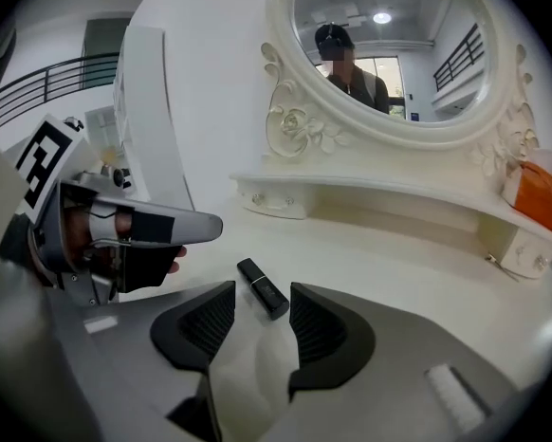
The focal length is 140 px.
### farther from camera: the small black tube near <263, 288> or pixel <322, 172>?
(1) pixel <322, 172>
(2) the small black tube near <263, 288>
1

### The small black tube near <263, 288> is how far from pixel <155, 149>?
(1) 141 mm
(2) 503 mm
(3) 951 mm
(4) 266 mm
3

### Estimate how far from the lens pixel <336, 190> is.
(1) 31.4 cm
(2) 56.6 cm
1

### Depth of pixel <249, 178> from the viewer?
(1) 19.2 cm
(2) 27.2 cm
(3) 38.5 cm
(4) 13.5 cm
2

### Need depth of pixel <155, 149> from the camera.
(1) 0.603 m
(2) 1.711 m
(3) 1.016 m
1

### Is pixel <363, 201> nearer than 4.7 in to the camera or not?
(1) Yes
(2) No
2

